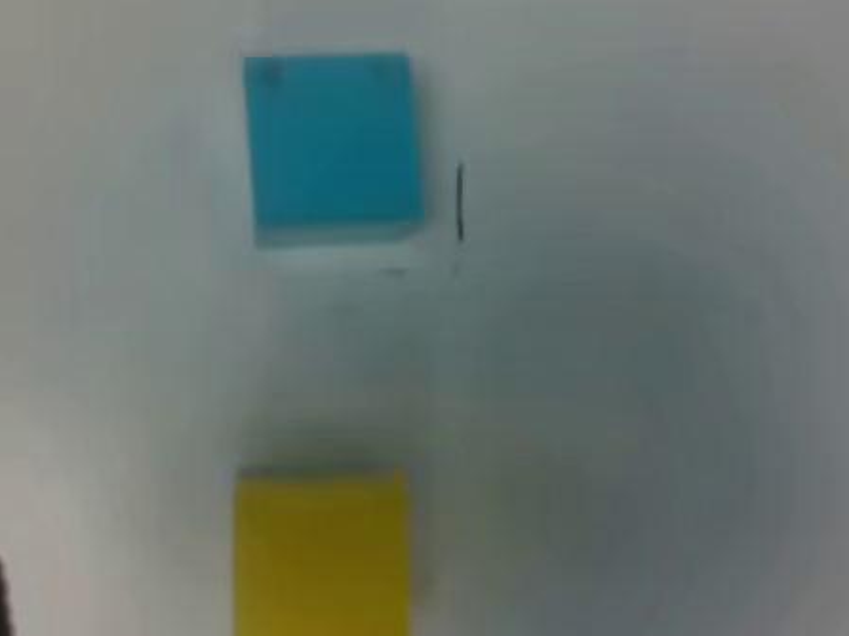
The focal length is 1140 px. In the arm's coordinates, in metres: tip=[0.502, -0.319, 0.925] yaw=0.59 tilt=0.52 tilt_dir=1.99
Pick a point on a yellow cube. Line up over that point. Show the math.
Yellow cube: at (320, 543)
Spot straight below the gripper: (351, 519)
Gap right in the picture ≈ -0.007 m
Gap up in the picture ≈ -0.005 m
Picture right, in the arm's axes = (cos(yaw), sin(yaw)) = (cos(0.59), sin(0.59)) = (0.831, 0.556)
Picture up, in the arm's axes = (-sin(yaw), cos(yaw)) = (-0.556, 0.831)
Move = gap right × picture right + gap up × picture up = -0.007 × (0.831, 0.556) + (-0.005) × (-0.556, 0.831) = (-0.003, -0.008) m
Goal = tip + move = (0.502, -0.319) + (-0.003, -0.008) = (0.499, -0.327) m
Distance to move = √((-0.003)² + (-0.008)²) = 0.009 m
Lined up already (within 0.02 m)? 0.009 < 0.02, so yes
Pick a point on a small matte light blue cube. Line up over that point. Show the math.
Small matte light blue cube: at (337, 172)
Spot straight below the gripper: (351, 519)
Gap right in the picture ≈ -0.003 m
Gap up in the picture ≈ 0.079 m
Picture right, in the arm's axes = (cos(yaw), sin(yaw)) = (cos(0.59), sin(0.59)) = (0.831, 0.556)
Picture up, in the arm's axes = (-sin(yaw), cos(yaw)) = (-0.556, 0.831)
Move = gap right × picture right + gap up × picture up = -0.003 × (0.831, 0.556) + 0.079 × (-0.556, 0.831) = (-0.046, 0.064) m
Goal = tip + move = (0.502, -0.319) + (-0.046, 0.064) = (0.456, -0.255) m
Distance to move = √((-0.046)² + 0.064²) = 0.079 m
Lined up already (within 0.02 m)? 0.079 ≥ 0.02, so no
